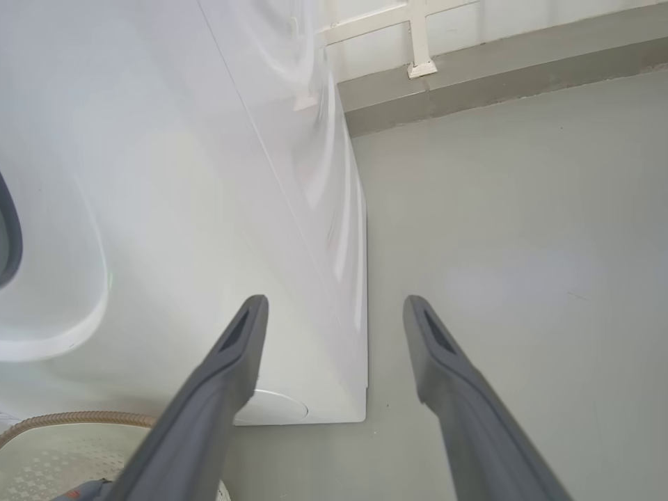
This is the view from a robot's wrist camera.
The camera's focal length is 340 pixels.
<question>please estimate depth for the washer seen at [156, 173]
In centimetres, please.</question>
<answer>Approx. 14.8 centimetres.</answer>
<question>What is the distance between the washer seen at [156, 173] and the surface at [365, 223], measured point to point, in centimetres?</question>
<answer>Approx. 47.7 centimetres.</answer>
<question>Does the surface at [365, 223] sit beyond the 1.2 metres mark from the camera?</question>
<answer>No.</answer>
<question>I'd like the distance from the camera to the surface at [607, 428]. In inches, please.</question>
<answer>Approx. 12.4 inches.</answer>
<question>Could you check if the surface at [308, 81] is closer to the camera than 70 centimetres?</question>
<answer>Yes.</answer>
